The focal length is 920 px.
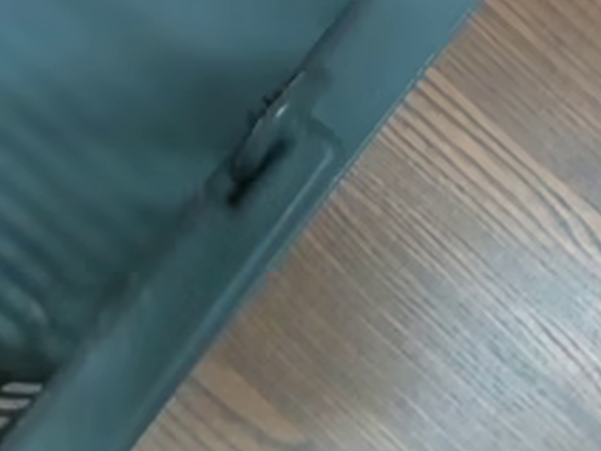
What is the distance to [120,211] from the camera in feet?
1.30

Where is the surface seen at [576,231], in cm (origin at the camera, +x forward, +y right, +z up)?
(41.3, 12.6, -0.2)

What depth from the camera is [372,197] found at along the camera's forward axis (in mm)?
418

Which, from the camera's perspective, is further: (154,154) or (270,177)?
(154,154)

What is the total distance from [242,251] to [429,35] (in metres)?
0.05

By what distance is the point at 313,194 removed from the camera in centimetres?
15.6

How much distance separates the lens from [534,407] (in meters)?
0.41

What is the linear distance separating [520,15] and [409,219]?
10.9 cm

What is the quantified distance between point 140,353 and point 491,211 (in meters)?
0.28

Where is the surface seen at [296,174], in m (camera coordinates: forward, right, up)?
(0.155, 0.000, 0.009)

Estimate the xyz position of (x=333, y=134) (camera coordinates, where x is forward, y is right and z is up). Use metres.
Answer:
(0.156, 0.006, 0.016)

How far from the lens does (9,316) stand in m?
0.40

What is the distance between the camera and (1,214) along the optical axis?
1.308 ft

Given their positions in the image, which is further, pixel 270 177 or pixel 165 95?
pixel 165 95

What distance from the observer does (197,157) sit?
39.8 cm

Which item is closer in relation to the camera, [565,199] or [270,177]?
[270,177]

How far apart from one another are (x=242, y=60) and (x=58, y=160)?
0.292ft

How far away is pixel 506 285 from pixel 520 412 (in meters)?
0.06

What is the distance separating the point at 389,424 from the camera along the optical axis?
0.41 m

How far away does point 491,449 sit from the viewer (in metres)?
0.41

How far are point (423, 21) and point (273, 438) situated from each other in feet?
0.94
